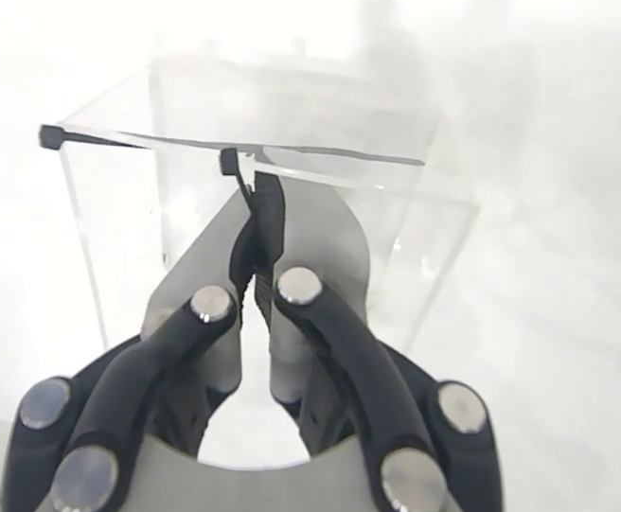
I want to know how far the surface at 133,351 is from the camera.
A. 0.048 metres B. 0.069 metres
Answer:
B.
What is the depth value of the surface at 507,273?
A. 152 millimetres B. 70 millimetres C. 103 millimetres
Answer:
A.
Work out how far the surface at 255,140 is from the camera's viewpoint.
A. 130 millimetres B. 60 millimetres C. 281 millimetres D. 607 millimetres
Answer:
A.
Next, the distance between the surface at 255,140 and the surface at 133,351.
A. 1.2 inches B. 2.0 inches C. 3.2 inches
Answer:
C.
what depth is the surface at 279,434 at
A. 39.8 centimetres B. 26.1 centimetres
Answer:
B.
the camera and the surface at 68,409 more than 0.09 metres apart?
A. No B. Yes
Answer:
A.
